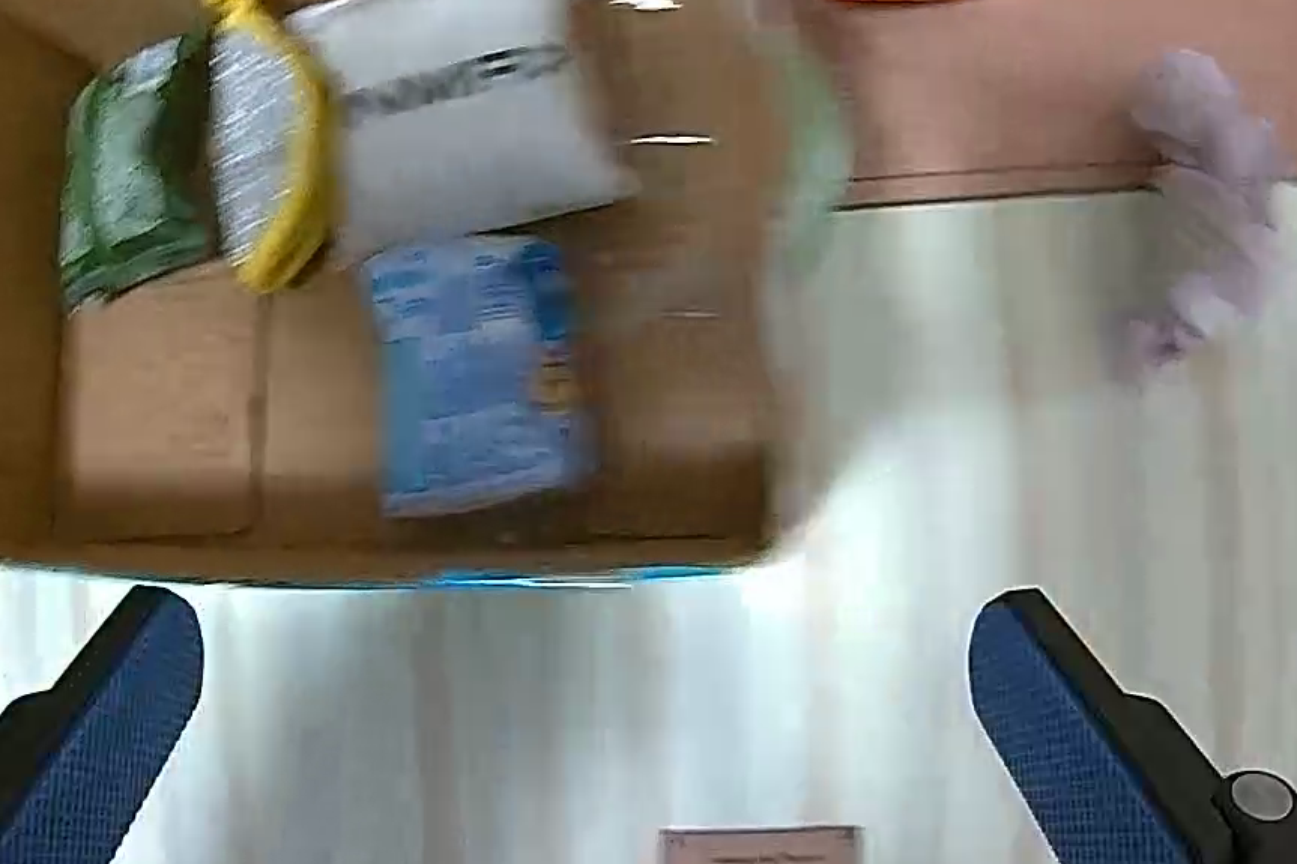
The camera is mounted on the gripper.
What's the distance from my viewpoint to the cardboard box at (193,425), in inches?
14.5 in

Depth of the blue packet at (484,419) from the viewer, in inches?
11.6 in

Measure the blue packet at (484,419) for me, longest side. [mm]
91 mm

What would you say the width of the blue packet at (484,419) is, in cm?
6.5 cm

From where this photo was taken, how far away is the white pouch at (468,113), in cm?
30.3 cm

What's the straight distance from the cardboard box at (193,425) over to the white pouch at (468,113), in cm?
18.2 cm

